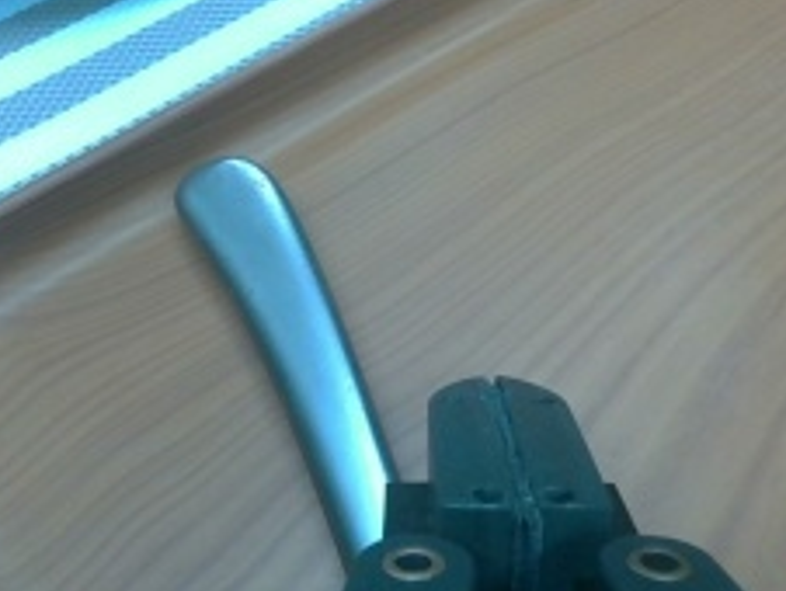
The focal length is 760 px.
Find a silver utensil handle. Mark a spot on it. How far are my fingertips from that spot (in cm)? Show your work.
Where the fingertips would meet: at (484, 442), depth ~ 11.2 cm
Silver utensil handle: at (276, 311), depth ~ 12.2 cm
Ahead = object depth - fingertip depth = 12.2 - 11.2 = 1.0 cm
Right of the fingertips ~ -3.3 cm
Down from the fingertips ~ -2.1 cm
Straight-line distance = sqrt(ahead**2 + right**2 + down**2) = sqrt(1.0**2 + (-3.3)**2 + (-2.1)**2) = 4.0 cm
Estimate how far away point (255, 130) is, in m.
0.14
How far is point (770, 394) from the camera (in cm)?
11.9
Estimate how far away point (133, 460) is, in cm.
11.5
